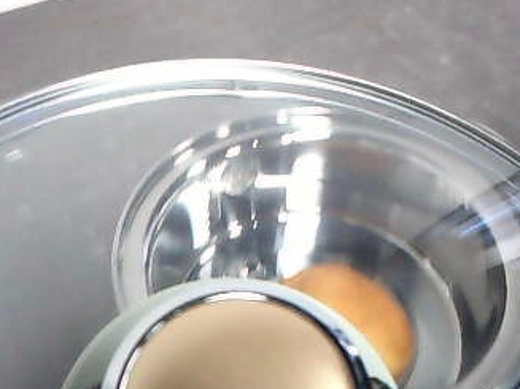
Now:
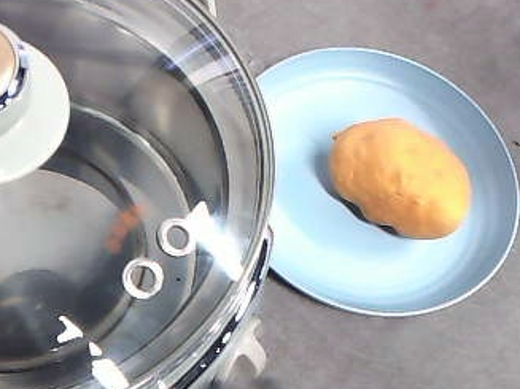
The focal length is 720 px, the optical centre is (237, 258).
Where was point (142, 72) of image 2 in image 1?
[447, 204]
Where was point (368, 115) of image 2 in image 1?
out of view
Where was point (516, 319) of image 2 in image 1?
out of view
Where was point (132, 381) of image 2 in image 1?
out of view
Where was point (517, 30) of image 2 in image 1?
out of view
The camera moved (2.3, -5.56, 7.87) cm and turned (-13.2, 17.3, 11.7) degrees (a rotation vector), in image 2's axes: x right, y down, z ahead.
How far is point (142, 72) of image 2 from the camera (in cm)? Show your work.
In image 1: (447, 204)
Lens distortion: small
Without the rotation = (447, 204) rotated by (13.2, -17.3, -11.7) degrees = (197, 16)
Parallax in y = 16 - 72 = -56 px
Pixels from centre = 16 - 258 = -242 px
Depth = (focal length * move down - pixels from centre * move ahead) / parallax = (720 * (-5.56) - (-242) * 7.87) / (-56) = (-4003.2 - (-1904.54)) / (-56) = -2098.66 / (-56) = 37.5 cm
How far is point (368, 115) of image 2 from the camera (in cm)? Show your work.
In image 1: out of view, so can't triangulate
Depth by eye: about 51.1 cm
